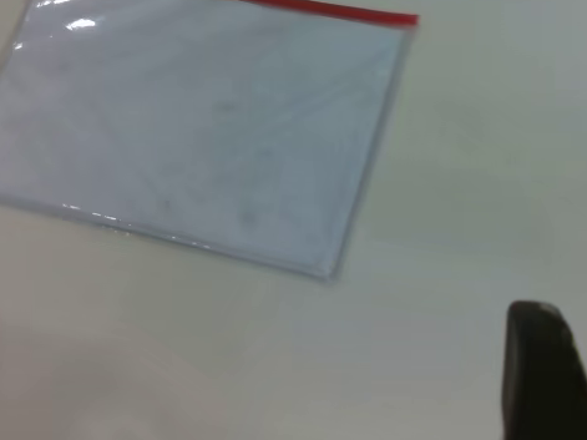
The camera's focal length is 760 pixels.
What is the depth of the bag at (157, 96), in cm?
61.7
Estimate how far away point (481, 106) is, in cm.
57.2
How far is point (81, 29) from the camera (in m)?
0.626
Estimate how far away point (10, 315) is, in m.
0.507
